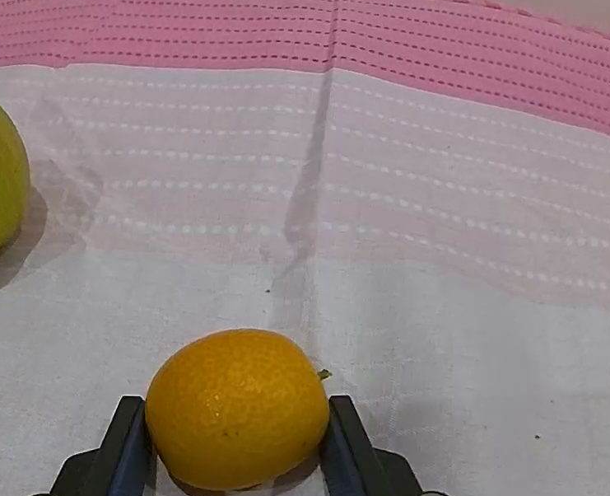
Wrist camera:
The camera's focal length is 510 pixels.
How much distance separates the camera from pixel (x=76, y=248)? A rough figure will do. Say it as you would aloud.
One hundred fifty-nine millimetres

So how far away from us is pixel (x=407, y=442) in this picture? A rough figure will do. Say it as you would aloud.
One hundred twenty millimetres

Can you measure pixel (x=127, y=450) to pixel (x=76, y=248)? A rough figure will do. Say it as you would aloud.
Ninety millimetres

